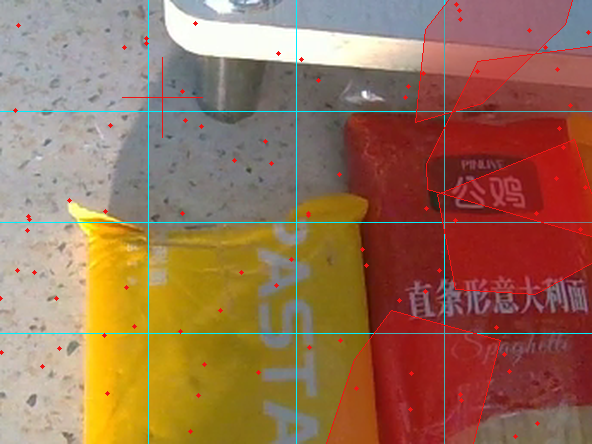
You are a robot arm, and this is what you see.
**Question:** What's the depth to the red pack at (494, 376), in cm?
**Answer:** ~19.4 cm

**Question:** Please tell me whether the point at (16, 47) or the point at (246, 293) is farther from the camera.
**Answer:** The point at (16, 47)

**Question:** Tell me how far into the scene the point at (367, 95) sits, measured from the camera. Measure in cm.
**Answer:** ~23.7 cm

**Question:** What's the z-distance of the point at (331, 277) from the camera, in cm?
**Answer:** ~20.2 cm

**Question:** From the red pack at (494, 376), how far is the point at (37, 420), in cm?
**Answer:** ~13.6 cm

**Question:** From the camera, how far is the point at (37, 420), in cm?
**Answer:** ~19.9 cm

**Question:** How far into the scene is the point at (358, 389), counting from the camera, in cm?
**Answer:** ~19.3 cm

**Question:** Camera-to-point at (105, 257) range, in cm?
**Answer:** ~20.2 cm

